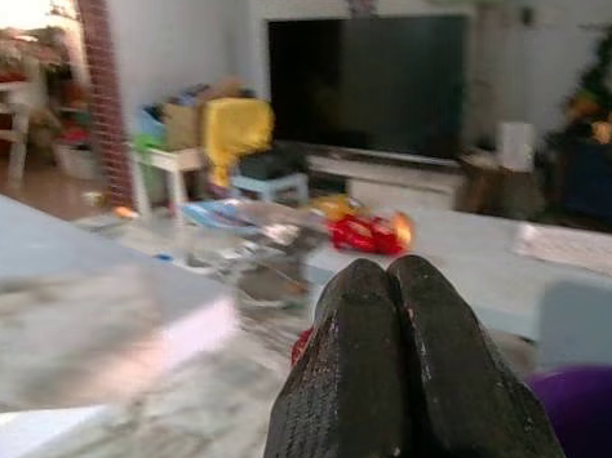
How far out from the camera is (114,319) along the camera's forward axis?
452 mm

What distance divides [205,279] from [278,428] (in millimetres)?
467

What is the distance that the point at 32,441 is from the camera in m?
0.360

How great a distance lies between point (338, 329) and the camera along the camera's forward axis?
68 millimetres

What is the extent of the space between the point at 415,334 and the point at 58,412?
370 mm

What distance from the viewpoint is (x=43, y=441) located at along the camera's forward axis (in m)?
0.365

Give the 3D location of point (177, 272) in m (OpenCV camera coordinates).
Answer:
(-0.129, 0.045, 0.536)

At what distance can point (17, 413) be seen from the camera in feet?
1.152

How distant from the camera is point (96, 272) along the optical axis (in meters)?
0.544

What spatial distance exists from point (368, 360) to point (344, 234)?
1109mm

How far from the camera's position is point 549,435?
0.196 ft

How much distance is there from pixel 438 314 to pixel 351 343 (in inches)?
0.55

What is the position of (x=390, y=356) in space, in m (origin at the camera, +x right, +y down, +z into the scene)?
(0.011, 0.016, 0.064)

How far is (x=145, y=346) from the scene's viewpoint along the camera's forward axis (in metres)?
0.416

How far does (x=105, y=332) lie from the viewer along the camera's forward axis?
0.434 m

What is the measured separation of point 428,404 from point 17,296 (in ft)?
1.682

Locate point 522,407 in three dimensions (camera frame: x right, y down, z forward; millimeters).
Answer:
(26, 21, 60)
